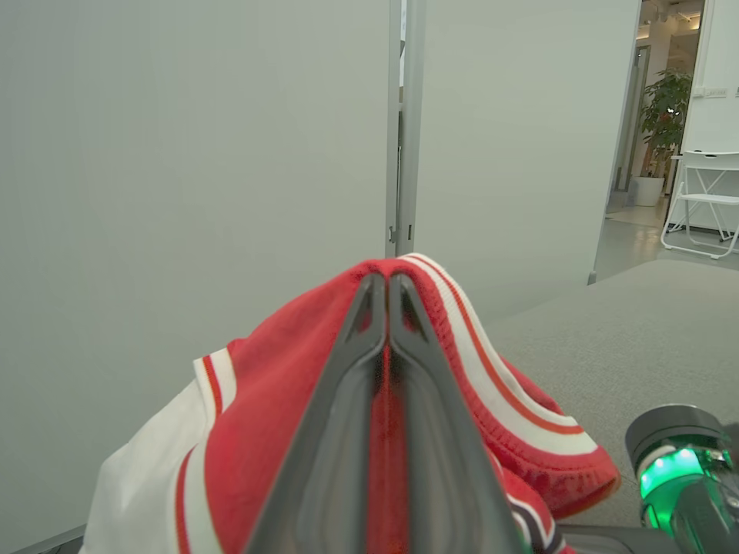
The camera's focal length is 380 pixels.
Input: What's the depth of the surface at (721,64) in this frame? (in mm) A rough figure will do. Don't use digits.
Output: Three thousand ninety-eight millimetres.
Input: What depth would a depth sensor at the camera report for the surface at (275,273)? (in mm) A rough figure will do. Don't use digits.
Output: Seven hundred twenty-six millimetres.
Input: Does the surface at (545,98) lie farther from the camera than the surface at (89,469)? True or false?
Output: True.
Input: The surface at (151,191) is how far from the camera? (in mm) A rough figure will do. Don't use digits.
Output: Five hundred seventy-one millimetres.
Input: Distance from camera to the surface at (737,172) minus distance to the surface at (458,78): what is it? (in mm) A rough figure will do. Don't use digits.
Output: One thousand seven hundred fifty-four millimetres.
